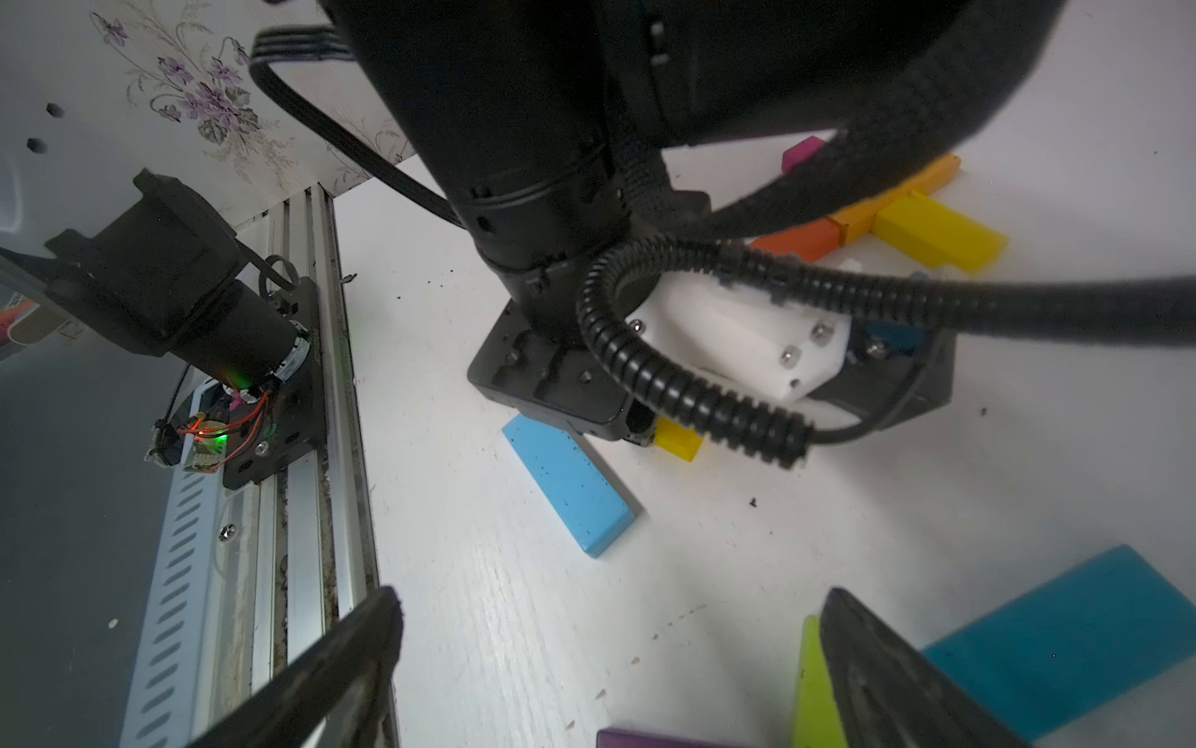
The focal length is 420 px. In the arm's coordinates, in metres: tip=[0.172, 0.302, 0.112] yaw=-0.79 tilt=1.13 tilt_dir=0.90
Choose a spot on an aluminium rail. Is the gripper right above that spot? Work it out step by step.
Aluminium rail: at (342, 419)
Spot straight below the gripper: (663, 658)
Gap right in the image: about -0.219 m
Gap up in the image: about 0.137 m
Image right, in the arm's axes = (cos(yaw), sin(yaw)) = (cos(-0.79), sin(-0.79)) = (0.704, -0.710)
Image up, in the arm's axes = (-sin(yaw), cos(yaw)) = (0.710, 0.704)
Move = gap right * image right + gap up * image up = -0.219 * (0.704, -0.710) + 0.137 * (0.710, 0.704) = (-0.057, 0.252) m
New position = tip + move = (0.172, 0.302) + (-0.057, 0.252) = (0.115, 0.554) m
Length of the move = sqrt((-0.057)^2 + 0.252^2) = 0.258 m
Lined up (within 0.02 m)? 0.258 >= 0.02, so no
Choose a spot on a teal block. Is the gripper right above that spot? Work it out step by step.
Teal block: at (1060, 640)
Spot straight below the gripper: (663, 658)
Gap right in the image: about 0.136 m
Gap up in the image: about 0.002 m
Image right, in the arm's axes = (cos(yaw), sin(yaw)) = (cos(-0.79), sin(-0.79)) = (0.704, -0.710)
Image up, in the arm's axes = (-sin(yaw), cos(yaw)) = (0.710, 0.704)
Move = gap right * image right + gap up * image up = 0.136 * (0.704, -0.710) + 0.002 * (0.710, 0.704) = (0.097, -0.095) m
New position = tip + move = (0.172, 0.302) + (0.097, -0.095) = (0.269, 0.207) m
Length of the move = sqrt(0.097^2 + (-0.095)^2) = 0.136 m
Lined up (within 0.02 m)? 0.136 >= 0.02, so no
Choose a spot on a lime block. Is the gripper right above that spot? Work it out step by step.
Lime block: at (814, 693)
Spot straight below the gripper: (663, 658)
Gap right in the image: about 0.054 m
Gap up in the image: about -0.012 m
Image right, in the arm's axes = (cos(yaw), sin(yaw)) = (cos(-0.79), sin(-0.79)) = (0.704, -0.710)
Image up, in the arm's axes = (-sin(yaw), cos(yaw)) = (0.710, 0.704)
Move = gap right * image right + gap up * image up = 0.054 * (0.704, -0.710) + (-0.012) * (0.710, 0.704) = (0.029, -0.047) m
New position = tip + move = (0.172, 0.302) + (0.029, -0.047) = (0.201, 0.255) m
Length of the move = sqrt(0.029^2 + (-0.047)^2) = 0.055 m
Lined up (within 0.02 m)? 0.055 >= 0.02, so no
